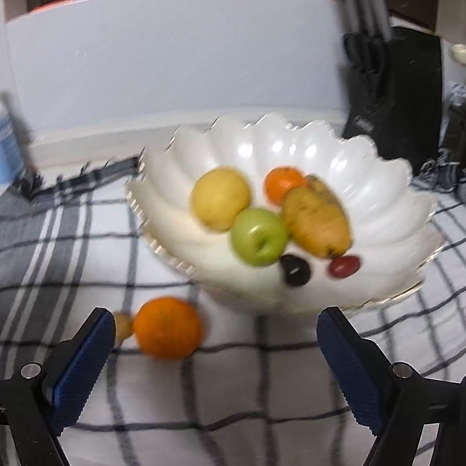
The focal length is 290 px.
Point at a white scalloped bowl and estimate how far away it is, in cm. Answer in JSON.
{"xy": [395, 238], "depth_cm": 24.3}
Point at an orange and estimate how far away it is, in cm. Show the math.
Position in the image: (168, 330)
Endpoints: (132, 327), (202, 327)
Size in pixels = 202 - 132 = 70 px
True size ~ 4.6 cm
Distance from the camera = focal length * true size / size in pixels = 290 * 4.6 / 70 = 19.1 cm
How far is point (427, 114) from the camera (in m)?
0.307
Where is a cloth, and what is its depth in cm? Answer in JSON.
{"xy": [246, 428], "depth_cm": 15.2}
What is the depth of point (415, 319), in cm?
20.4
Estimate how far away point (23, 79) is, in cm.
31.7
